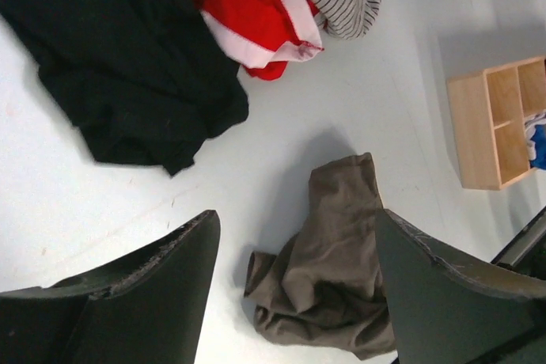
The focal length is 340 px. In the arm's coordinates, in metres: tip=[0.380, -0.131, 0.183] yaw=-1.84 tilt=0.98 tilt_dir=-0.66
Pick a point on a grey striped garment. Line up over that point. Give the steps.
Grey striped garment: pixel (346, 3)
Spot straight below the gripper: (200, 197)
Error right in the image ≈ 0.114 m
Error up in the image ≈ 0.173 m
Image right, in the arm's axes = (cos(yaw), sin(yaw)) = (cos(-1.84), sin(-1.84)) = (-0.266, -0.964)
Image up, in the arm's axes = (-sin(yaw), cos(yaw)) = (0.964, -0.266)
Move = error right · image right + error up · image up = 0.114 · (-0.266, -0.964) + 0.173 · (0.964, -0.266) = (0.136, -0.156) m
Target = tip + move = (0.380, -0.131) + (0.136, -0.156) = (0.516, -0.287) m
Length of the move = √(0.136² + (-0.156)²) = 0.207 m
Lined up already (within 0.02 m)? 0.207 ≥ 0.02, so no
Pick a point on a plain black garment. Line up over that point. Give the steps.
Plain black garment: pixel (137, 71)
Spot straight below the gripper: (200, 197)
Error right in the image ≈ -0.053 m
Error up in the image ≈ 0.094 m
Image right, in the arm's axes = (cos(yaw), sin(yaw)) = (cos(-1.84), sin(-1.84)) = (-0.266, -0.964)
Image up, in the arm's axes = (-sin(yaw), cos(yaw)) = (0.964, -0.266)
Move = error right · image right + error up · image up = -0.053 · (-0.266, -0.964) + 0.094 · (0.964, -0.266) = (0.105, 0.026) m
Target = tip + move = (0.380, -0.131) + (0.105, 0.026) = (0.485, -0.105) m
Length of the move = √(0.105² + 0.026²) = 0.108 m
Lined up already (within 0.02 m)? 0.108 ≥ 0.02, so no
